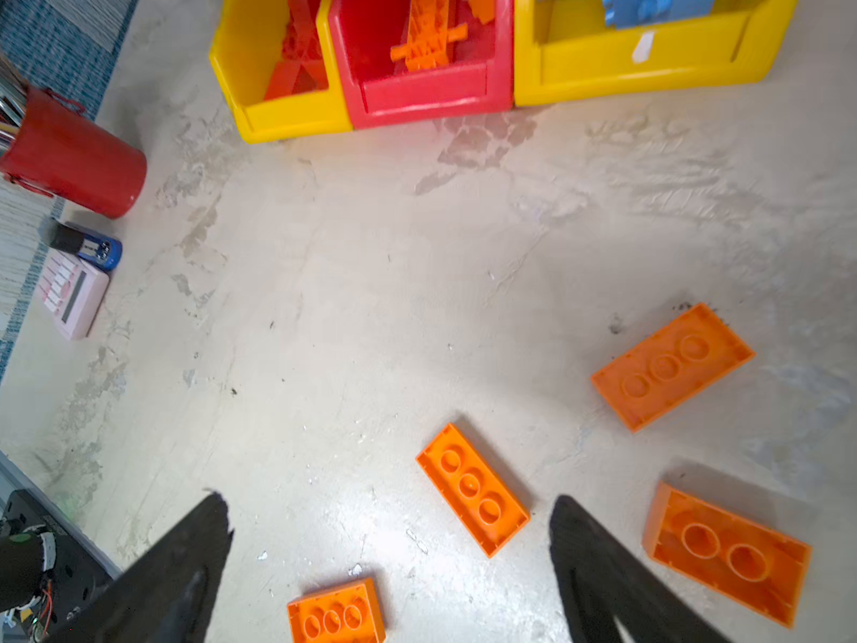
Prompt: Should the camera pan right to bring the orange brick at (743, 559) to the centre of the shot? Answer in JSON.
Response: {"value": "yes"}

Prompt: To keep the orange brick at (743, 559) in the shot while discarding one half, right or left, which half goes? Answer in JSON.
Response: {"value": "left"}

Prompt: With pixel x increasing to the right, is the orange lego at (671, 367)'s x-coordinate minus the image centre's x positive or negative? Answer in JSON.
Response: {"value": "positive"}

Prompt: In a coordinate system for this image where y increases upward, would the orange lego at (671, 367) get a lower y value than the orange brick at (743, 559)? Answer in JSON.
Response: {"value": "no"}

